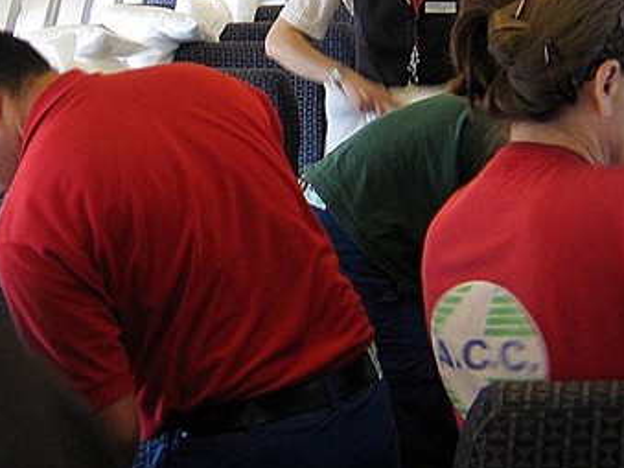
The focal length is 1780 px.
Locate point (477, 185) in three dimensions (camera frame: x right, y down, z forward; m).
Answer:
(0.23, -0.07, 2.50)

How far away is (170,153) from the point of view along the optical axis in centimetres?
275

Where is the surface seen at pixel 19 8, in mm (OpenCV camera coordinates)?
(-1530, -1177, 9257)

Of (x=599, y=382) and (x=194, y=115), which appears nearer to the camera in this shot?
(x=599, y=382)

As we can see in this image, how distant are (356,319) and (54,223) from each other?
590mm

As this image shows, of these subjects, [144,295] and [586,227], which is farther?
[144,295]

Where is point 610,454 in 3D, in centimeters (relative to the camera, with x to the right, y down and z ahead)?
(36, 27, 221)

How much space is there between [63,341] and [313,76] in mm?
2425

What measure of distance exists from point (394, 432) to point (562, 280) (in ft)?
2.59

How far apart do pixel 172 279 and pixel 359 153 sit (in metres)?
1.03

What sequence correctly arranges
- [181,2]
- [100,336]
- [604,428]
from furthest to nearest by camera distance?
1. [181,2]
2. [100,336]
3. [604,428]

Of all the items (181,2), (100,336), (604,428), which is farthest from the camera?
(181,2)

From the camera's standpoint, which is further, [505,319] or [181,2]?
[181,2]

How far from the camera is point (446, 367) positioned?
257cm

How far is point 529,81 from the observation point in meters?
2.45

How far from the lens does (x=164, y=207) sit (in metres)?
2.72

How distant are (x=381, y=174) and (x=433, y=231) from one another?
113 centimetres

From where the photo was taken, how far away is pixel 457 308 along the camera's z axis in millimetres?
2489

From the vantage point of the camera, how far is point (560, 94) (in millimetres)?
2445

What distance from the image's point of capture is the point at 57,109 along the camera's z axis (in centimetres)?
277

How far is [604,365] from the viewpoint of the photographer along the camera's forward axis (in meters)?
2.37

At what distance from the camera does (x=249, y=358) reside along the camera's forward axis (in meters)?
2.83

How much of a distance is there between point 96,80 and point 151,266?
32cm
